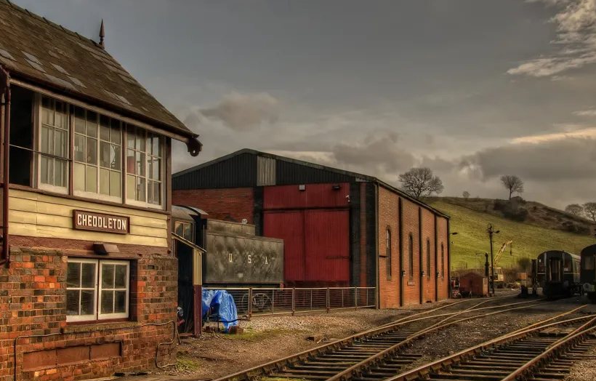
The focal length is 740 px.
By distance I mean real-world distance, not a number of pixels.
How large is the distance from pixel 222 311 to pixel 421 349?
5060 mm

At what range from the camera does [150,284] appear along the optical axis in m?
13.2

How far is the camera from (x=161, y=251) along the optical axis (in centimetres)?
1372

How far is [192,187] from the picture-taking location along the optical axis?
3958cm

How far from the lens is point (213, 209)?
128 feet

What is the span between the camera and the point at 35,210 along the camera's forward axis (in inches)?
424

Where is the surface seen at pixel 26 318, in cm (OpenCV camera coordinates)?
(-387, 183, 1022)

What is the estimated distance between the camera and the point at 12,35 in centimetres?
1185

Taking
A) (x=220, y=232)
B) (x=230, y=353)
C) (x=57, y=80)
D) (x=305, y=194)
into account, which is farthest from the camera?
(x=305, y=194)

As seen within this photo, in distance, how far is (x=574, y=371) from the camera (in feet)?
45.4

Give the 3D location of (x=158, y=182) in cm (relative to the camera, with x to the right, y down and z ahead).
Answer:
(-267, -15, 1397)

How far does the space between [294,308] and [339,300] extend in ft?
25.3

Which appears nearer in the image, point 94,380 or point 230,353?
point 94,380

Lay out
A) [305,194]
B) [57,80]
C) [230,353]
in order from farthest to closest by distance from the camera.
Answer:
[305,194] → [230,353] → [57,80]

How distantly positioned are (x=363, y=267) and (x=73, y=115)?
2575 centimetres

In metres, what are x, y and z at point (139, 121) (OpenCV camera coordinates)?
(-2.84, -1.24, 13.00)

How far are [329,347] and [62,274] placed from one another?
7054mm

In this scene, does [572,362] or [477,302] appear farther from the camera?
[477,302]

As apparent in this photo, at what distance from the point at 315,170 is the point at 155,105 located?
23444 millimetres

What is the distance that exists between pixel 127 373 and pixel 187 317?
5523 millimetres

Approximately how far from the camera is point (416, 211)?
4596cm

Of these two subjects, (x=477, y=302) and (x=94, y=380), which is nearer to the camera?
(x=94, y=380)

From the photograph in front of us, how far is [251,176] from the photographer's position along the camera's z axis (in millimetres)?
38165
